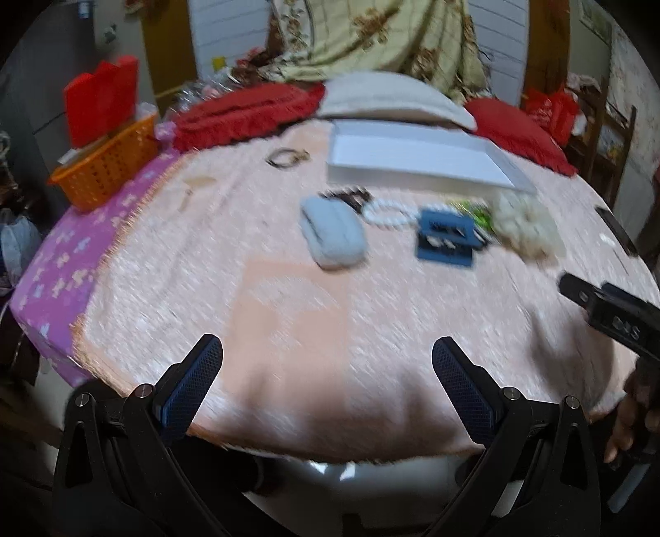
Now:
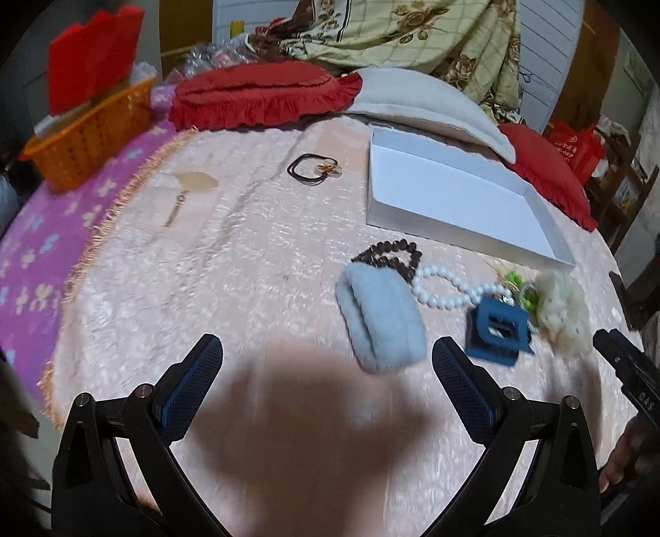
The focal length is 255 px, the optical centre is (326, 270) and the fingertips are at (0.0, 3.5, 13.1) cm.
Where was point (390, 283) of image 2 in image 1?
[333, 204]
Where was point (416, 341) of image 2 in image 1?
[354, 237]
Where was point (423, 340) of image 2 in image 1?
[361, 237]
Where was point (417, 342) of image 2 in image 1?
[355, 237]
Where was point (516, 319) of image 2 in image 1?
[461, 224]
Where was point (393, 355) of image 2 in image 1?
[334, 244]
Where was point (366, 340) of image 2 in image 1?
[318, 245]
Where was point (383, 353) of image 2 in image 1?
[328, 246]
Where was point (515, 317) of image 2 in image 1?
[460, 222]
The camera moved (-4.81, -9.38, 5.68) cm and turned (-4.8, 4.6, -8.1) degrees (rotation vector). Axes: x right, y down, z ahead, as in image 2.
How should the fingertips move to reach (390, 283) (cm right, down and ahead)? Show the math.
Match in image 1: (333, 204)
Lens distortion: small
Without the rotation = (333, 204) rotated by (4.8, -4.6, 8.1) degrees = (323, 181)
Parallax in y = 181 - 283 = -102 px
Pixels from centre = 181 - 270 = -89 px
Depth = (focal length · move down - pixels from centre · move ahead) / parallax = (255 · (-9.38) - (-89) · 5.68) / (-102) = (-2391.9 - (-505.52)) / (-102) = -1886.38 / (-102) = 18.5 cm
Right of the camera ≈ 4.8 cm
Down from the camera ≈ 0.9 cm
From the fingertips = (right, down, depth) - fingertips = (4.8, 0.9, 18.5) - (0.0, 3.5, 13.1) = (4.8, -2.6, 5.4) cm
Between the fingers? no
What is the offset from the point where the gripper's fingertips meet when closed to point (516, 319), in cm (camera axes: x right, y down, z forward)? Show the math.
Match in image 1: (461, 224)
Lens distortion: too large to triangulate
Depth by eye ≈ 18.2 cm
Right of the camera ≈ 17.4 cm
Down from the camera ≈ 4.5 cm
From the fingertips = (right, down, depth) - fingertips = (17.4, 4.5, 18.2) - (0.0, 3.5, 13.1) = (17.4, 1.0, 5.1) cm
Between the fingers? no
